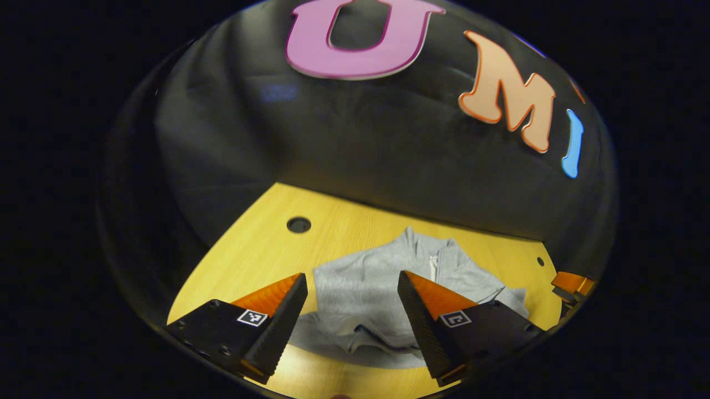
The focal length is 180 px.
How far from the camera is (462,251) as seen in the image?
12.47 inches

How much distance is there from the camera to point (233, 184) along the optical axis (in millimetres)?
433

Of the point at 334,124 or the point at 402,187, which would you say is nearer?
the point at 334,124

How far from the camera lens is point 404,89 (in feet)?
0.825

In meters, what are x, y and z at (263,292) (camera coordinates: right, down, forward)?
(-0.066, 0.073, 0.099)

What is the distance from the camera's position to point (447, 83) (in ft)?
0.735

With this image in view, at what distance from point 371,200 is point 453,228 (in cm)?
24.3

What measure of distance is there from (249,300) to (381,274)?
9.09 inches

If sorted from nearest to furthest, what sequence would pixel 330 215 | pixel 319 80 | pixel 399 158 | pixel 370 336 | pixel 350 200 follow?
1. pixel 370 336
2. pixel 319 80
3. pixel 399 158
4. pixel 330 215
5. pixel 350 200

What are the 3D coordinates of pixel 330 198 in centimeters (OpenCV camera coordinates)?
(-6.4, -1.0, 45.6)

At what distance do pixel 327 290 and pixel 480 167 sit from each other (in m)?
0.415

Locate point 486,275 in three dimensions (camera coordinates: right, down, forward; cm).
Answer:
(28.4, 18.0, 27.3)

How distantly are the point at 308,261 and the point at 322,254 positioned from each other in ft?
0.108

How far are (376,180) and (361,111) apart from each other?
0.177 meters

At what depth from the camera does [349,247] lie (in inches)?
13.25

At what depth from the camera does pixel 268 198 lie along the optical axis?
417 millimetres

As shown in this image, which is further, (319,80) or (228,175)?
(228,175)

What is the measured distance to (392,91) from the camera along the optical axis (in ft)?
0.847

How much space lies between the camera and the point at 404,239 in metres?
0.348

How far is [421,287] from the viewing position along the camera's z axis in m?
0.110

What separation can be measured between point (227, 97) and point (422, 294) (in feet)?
1.682

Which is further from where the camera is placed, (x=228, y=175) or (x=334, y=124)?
(x=228, y=175)

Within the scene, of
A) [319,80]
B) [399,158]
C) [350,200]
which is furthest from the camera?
[350,200]
